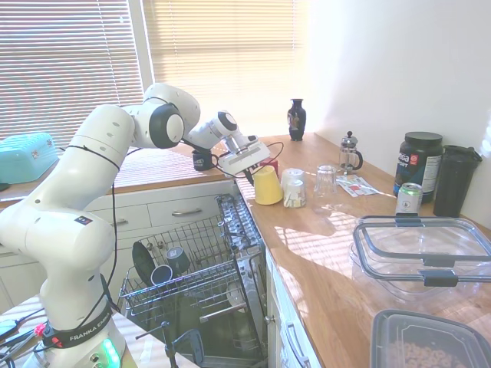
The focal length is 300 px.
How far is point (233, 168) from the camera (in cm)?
114.7
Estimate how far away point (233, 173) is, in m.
1.143
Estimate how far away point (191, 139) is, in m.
1.058
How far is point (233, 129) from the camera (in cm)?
111.3
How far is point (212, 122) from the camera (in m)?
1.077
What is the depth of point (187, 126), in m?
0.911
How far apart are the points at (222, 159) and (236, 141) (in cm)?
8.8
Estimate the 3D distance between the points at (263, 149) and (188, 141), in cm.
30.3
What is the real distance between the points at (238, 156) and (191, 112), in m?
0.327
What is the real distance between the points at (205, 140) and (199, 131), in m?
0.044
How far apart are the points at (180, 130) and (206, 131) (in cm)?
17.5
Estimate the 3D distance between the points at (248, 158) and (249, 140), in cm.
6.9
